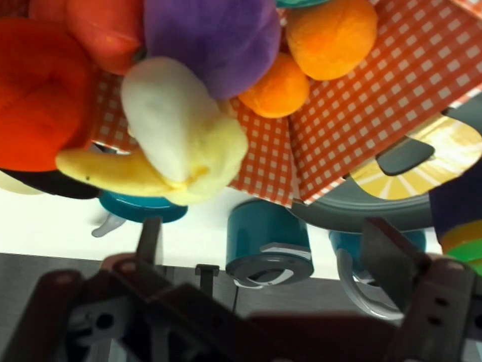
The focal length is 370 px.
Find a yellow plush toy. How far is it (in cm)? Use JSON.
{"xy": [184, 165], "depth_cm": 17.7}
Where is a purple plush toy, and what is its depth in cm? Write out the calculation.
Pixel: (217, 34)
Edges: (147, 49), (277, 49)
Apparent span = 277 - 147 = 130 px
Actual span ≈ 6.6 cm
Depth = focal length · actual span / apparent span = 370 · 6.6 / 130 = 18.8 cm
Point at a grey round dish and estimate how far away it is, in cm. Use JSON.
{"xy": [338, 212], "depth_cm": 48.8}
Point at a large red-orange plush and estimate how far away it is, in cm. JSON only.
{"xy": [20, 82], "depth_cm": 17.9}
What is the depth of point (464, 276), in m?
0.11
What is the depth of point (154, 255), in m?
0.13
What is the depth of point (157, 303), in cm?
9.2
